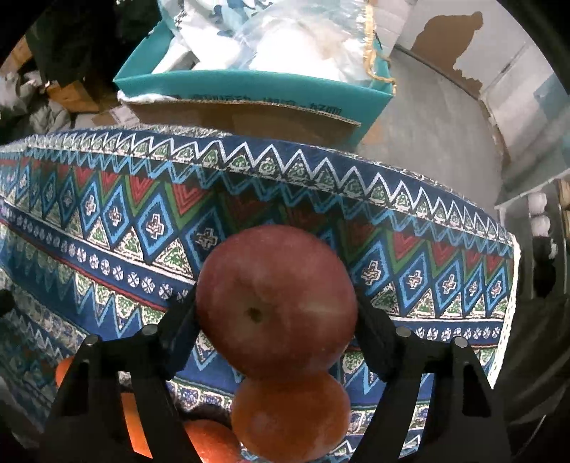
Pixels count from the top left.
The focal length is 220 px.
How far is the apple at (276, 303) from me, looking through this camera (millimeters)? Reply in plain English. The depth is 72 mm.
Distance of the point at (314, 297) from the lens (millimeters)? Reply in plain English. It's roughly 72 mm from the lens.
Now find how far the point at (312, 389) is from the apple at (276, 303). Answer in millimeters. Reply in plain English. I get 55 mm.
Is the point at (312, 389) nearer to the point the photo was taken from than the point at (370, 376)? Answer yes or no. Yes
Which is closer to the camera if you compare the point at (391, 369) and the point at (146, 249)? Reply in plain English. It looks like the point at (391, 369) is nearer.
